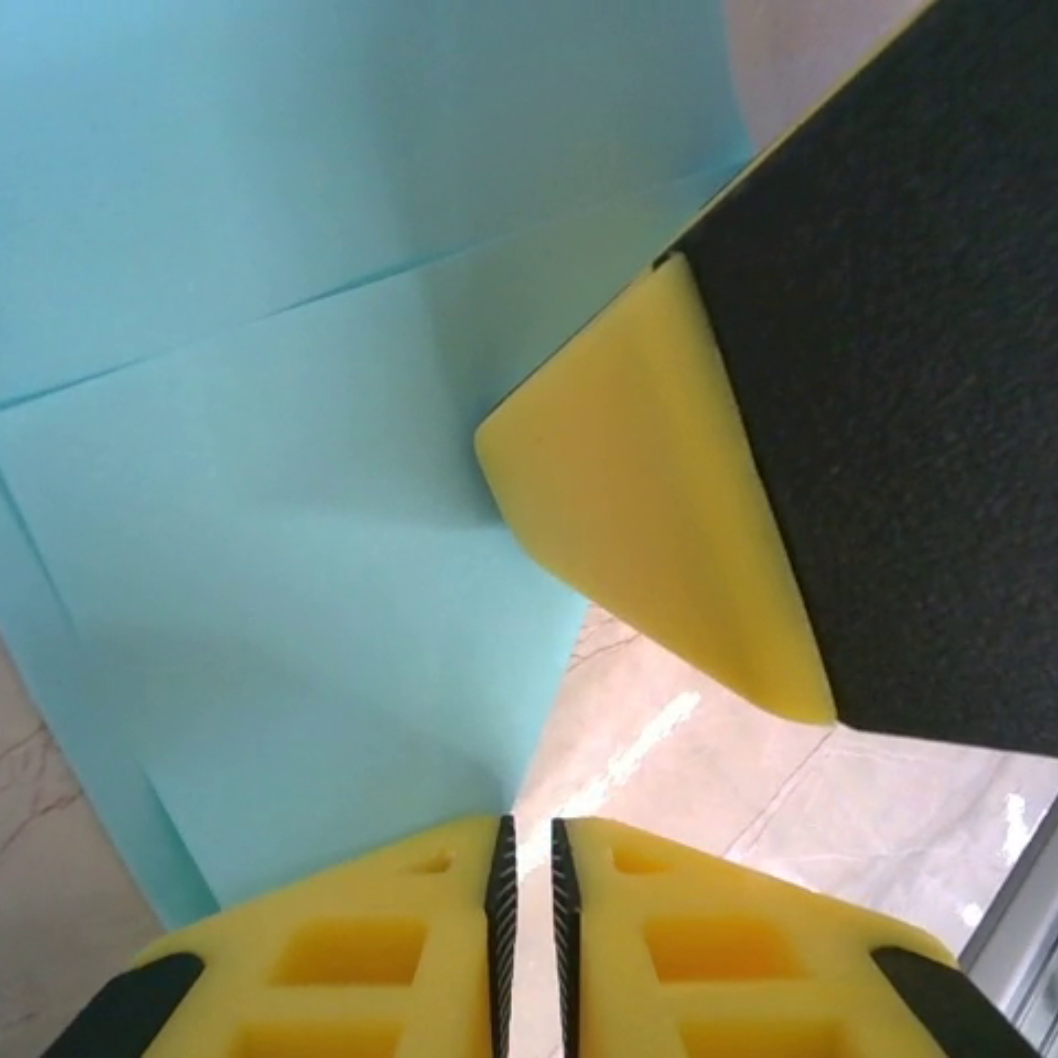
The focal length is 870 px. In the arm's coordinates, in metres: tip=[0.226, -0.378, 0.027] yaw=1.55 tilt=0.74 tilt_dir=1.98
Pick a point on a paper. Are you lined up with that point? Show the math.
Paper: at (320, 629)
Going straight down, the gripper lands at: (482, 828)
Offset right in the picture ≈ -0.019 m
Offset up in the picture ≈ 0.028 m
Picture right, in the arm's axes = (cos(yaw), sin(yaw)) = (cos(1.55), sin(1.55)) = (0.021, 1.000)
Picture up, in the arm's axes = (-sin(yaw), cos(yaw)) = (-1.000, 0.021)
Move = offset right × picture right + offset up × picture up = -0.019 × (0.021, 1.000) + 0.028 × (-1.000, 0.021) = (-0.028, -0.018) m
Target = tip + move = (0.226, -0.378) + (-0.028, -0.018) = (0.198, -0.396) m
Distance to move = √((-0.028)² + (-0.018)²) = 0.033 m
Lined up (within 0.02 m)? 0.033 ≥ 0.02, so no
